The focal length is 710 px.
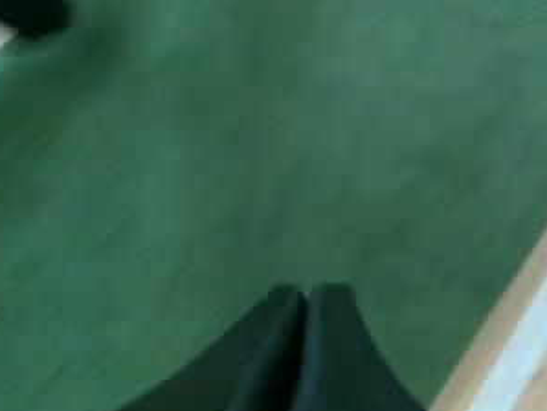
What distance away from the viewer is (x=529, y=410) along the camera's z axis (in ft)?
0.733

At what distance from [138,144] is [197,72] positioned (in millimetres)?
32

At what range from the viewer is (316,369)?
0.087 meters

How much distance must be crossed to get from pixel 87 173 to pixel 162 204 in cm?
2.7

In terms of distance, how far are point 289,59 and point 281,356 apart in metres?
0.174

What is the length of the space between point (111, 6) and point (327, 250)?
0.388 ft

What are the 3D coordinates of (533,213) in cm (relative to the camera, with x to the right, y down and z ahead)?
(8.6, 0.3, 22.9)

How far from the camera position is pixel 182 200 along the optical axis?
0.244 meters

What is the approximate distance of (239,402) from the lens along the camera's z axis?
7.9 cm

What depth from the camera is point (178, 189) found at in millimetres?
245

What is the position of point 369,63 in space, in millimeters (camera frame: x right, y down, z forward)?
(34, -51, 249)

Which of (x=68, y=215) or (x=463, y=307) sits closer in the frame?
(x=463, y=307)

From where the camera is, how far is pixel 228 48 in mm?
256

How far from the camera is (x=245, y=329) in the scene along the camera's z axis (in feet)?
0.331

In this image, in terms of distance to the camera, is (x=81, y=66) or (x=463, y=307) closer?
(x=463, y=307)

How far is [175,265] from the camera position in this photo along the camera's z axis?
242 millimetres

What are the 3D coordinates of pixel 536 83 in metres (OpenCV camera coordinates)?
(0.093, -0.043, 0.239)

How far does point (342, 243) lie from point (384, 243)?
0.014 metres

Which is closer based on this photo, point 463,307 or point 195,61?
point 463,307

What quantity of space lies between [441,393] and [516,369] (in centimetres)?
2.6

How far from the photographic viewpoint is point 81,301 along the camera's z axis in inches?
9.59
